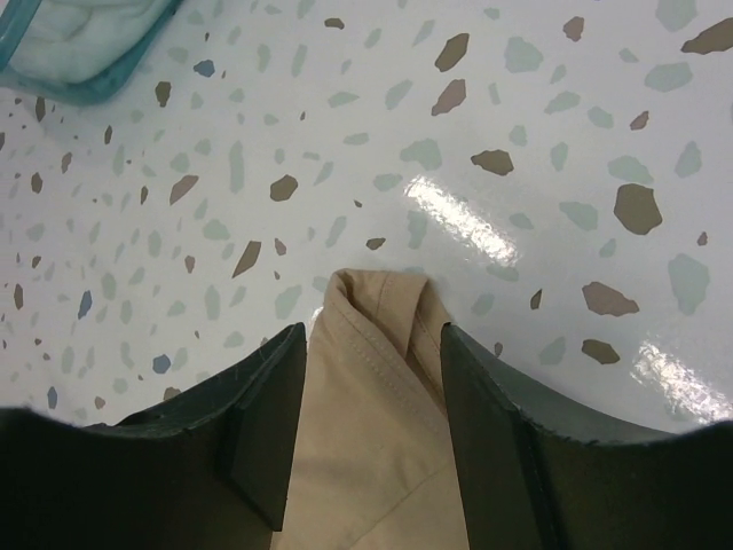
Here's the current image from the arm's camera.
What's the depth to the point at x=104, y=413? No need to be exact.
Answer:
Somewhere near 12 inches.
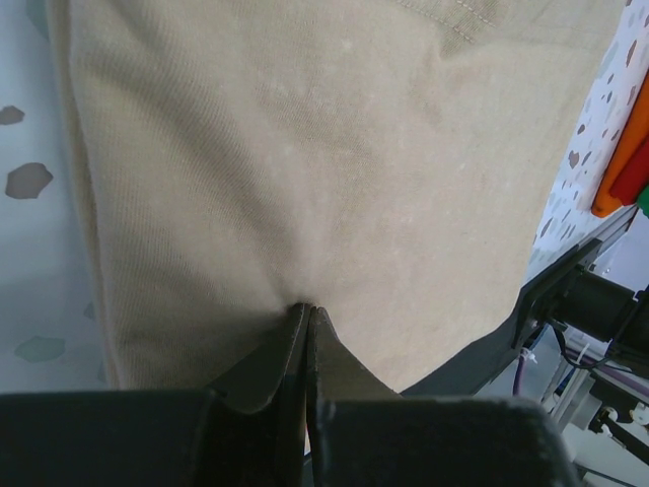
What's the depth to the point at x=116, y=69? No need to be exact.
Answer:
Somewhere near 3 inches.
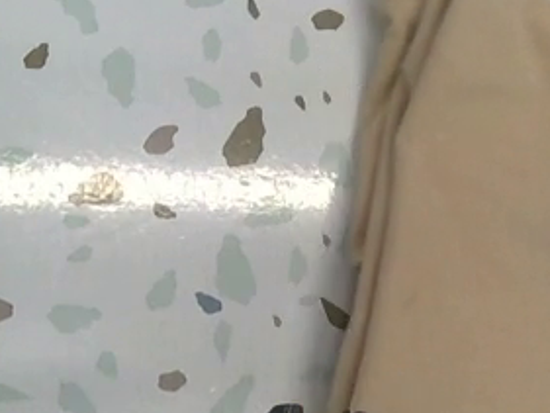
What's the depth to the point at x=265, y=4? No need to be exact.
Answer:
Somewhere near 12 inches.
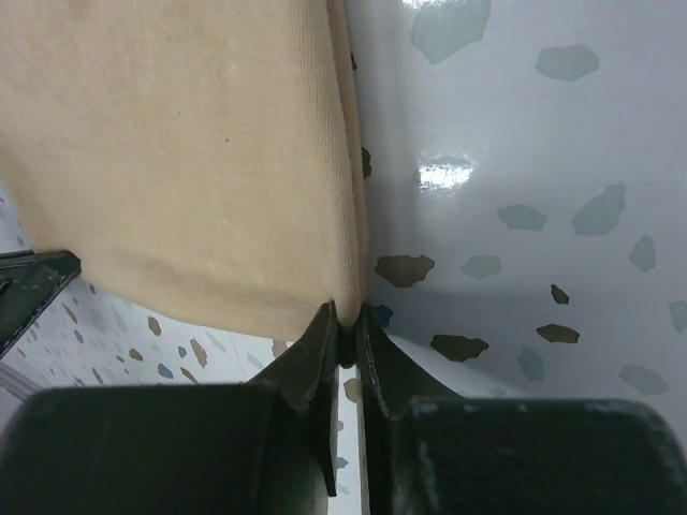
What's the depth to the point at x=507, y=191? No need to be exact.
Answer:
Somewhere near 4 inches.
